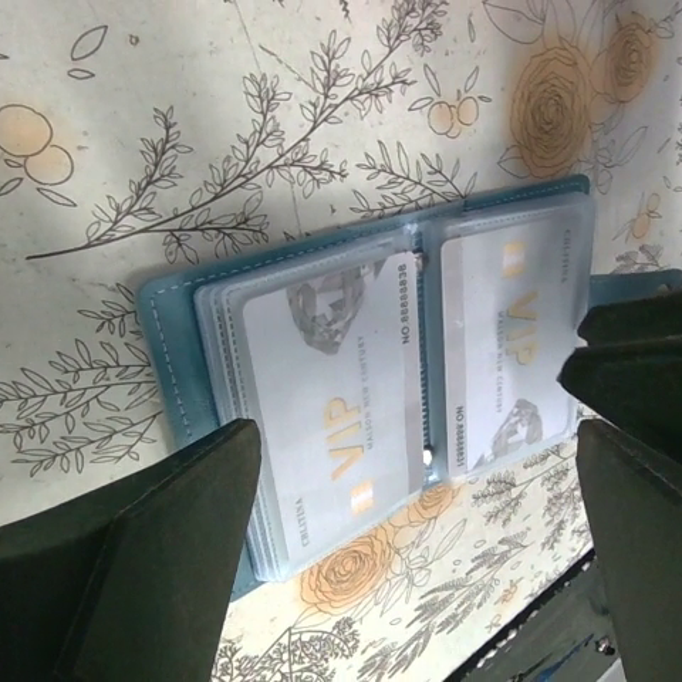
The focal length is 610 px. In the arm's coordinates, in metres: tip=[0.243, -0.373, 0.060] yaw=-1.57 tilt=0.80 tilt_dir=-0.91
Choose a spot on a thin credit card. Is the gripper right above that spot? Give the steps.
Thin credit card: pixel (327, 327)
Going straight down, the gripper lands at: (342, 373)
Offset right in the picture ≈ -0.003 m
Offset up in the picture ≈ 0.015 m
Picture right, in the arm's axes = (cos(yaw), sin(yaw)) = (cos(-1.57), sin(-1.57)) = (0.001, -1.000)
Picture up, in the arm's axes = (-sin(yaw), cos(yaw)) = (1.000, 0.001)
Move = offset right × picture right + offset up × picture up = -0.003 × (0.001, -1.000) + 0.015 × (1.000, 0.001) = (0.015, 0.003) m
Goal = tip + move = (0.243, -0.373) + (0.015, 0.003) = (0.258, -0.370) m
Distance to move = √(0.015² + 0.003²) = 0.015 m
Lined up (within 0.02 m)? 0.015 < 0.02, so yes
